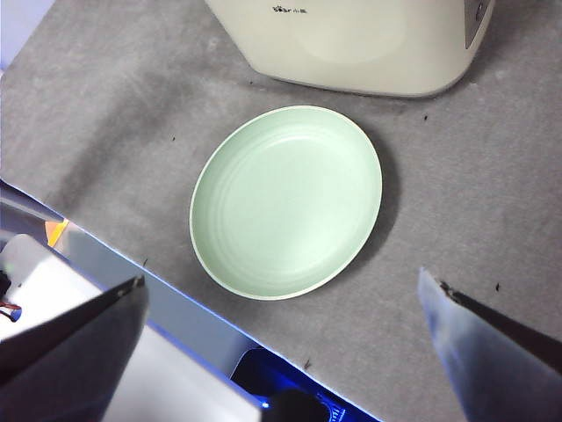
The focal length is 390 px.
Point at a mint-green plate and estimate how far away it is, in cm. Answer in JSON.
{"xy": [285, 201], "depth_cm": 39.3}
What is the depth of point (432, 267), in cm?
32.2
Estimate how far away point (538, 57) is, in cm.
35.0
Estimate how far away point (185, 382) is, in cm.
37.0
